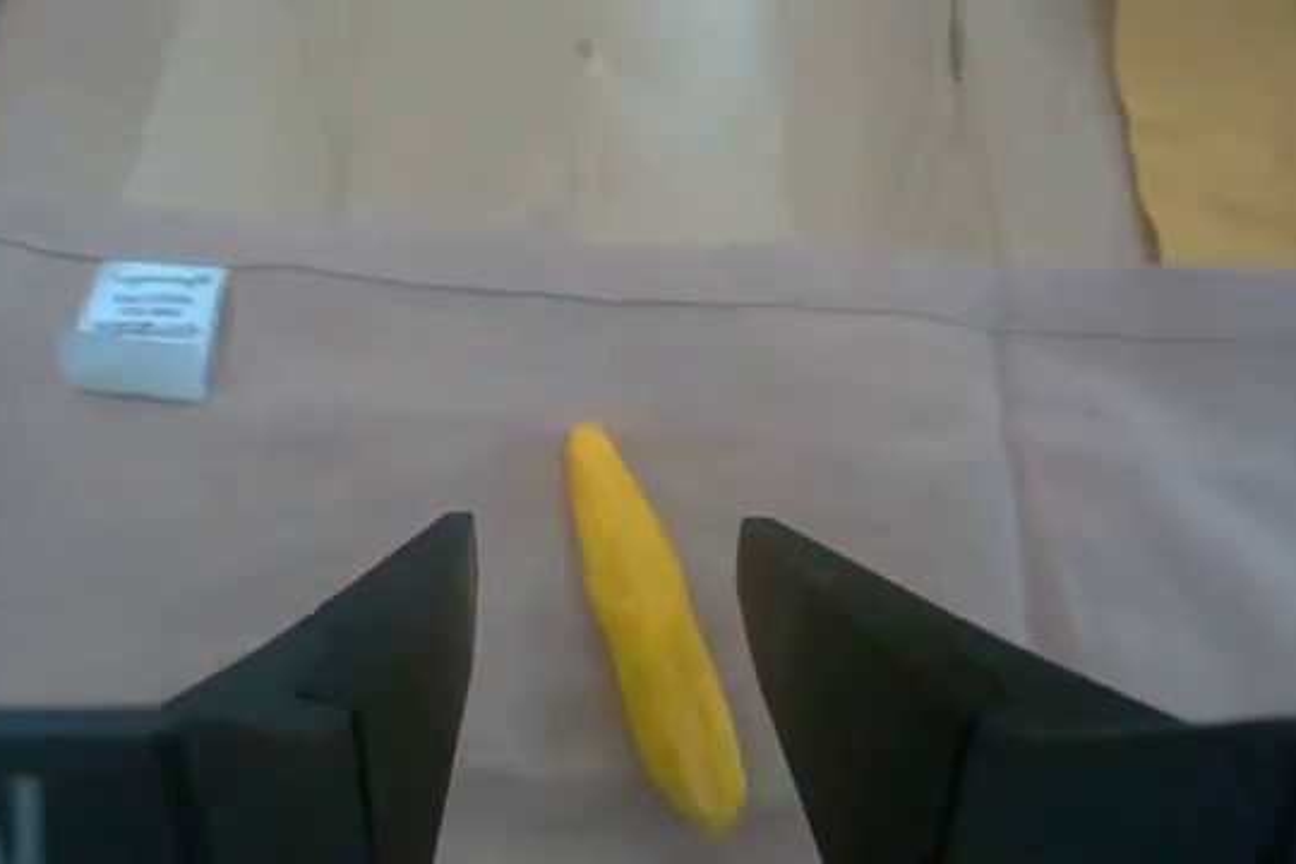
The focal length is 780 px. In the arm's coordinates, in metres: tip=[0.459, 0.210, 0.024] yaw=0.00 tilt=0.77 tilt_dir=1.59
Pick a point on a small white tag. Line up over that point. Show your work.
Small white tag: at (150, 330)
Spot straight below the gripper: (608, 590)
Offset right in the image ≈ -0.085 m
Offset up in the image ≈ 0.050 m
Image right, in the arm's axes = (cos(yaw), sin(yaw)) = (cos(0.00), sin(0.00)) = (1.000, 0.000)
Image up, in the arm's axes = (-sin(yaw), cos(yaw)) = (0.000, 1.000)
Move = offset right × image right + offset up × image up = -0.085 × (1.000, 0.000) + 0.050 × (0.000, 1.000) = (-0.085, 0.050) m
Target = tip + move = (0.459, 0.210) + (-0.085, 0.050) = (0.374, 0.260) m
Distance to move = √((-0.085)² + 0.050²) = 0.099 m
Lined up before moving (within 0.02 m)? 0.099 ≥ 0.02, so no
